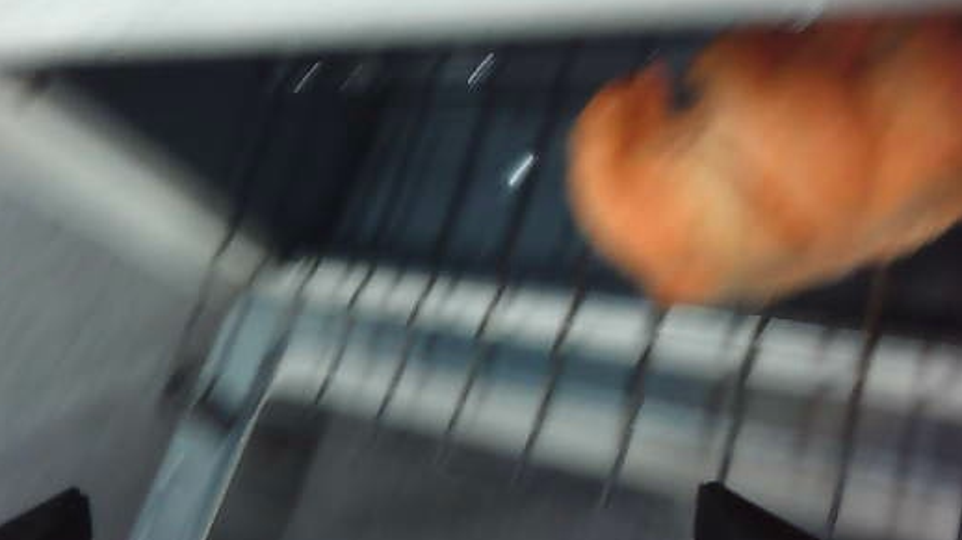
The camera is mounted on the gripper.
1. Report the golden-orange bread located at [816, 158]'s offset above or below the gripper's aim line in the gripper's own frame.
4.3 cm up
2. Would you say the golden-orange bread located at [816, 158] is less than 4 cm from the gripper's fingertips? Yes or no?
no
